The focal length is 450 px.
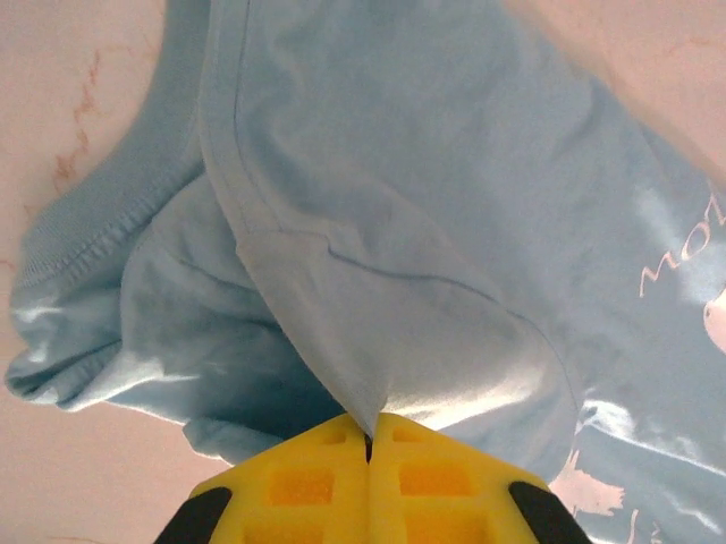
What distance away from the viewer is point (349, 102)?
0.500ft

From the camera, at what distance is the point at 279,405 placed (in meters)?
0.184

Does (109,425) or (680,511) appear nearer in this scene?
(109,425)

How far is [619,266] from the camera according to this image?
0.202m

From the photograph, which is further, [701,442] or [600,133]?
[701,442]

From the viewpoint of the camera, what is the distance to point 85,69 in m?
0.141

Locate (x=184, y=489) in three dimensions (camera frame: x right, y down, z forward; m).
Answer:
(-0.090, 0.110, 0.223)

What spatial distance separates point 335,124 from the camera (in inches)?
6.04

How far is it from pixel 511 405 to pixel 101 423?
180mm

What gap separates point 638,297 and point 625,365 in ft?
0.130

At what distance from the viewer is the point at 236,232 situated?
0.150 metres

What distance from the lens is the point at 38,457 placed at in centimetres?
19.9

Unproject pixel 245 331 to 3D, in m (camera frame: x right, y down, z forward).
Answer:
(-0.045, 0.023, 0.171)

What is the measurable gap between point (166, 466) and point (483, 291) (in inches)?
6.76

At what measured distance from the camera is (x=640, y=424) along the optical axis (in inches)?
9.76

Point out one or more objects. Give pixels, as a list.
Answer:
- cloth (340,340)

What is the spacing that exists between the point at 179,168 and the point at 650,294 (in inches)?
8.50

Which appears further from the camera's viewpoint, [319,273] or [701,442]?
[701,442]
